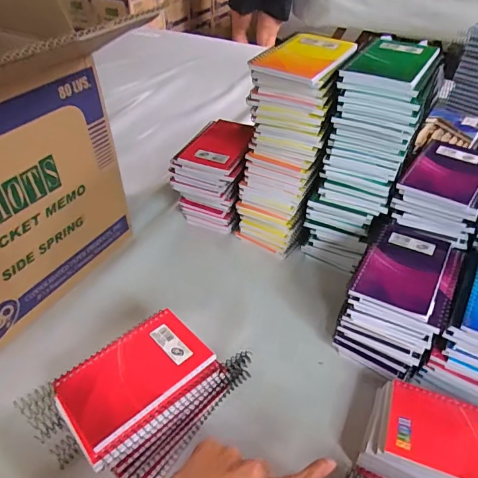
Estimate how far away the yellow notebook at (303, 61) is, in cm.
48.2
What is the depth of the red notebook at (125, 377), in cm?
38.8
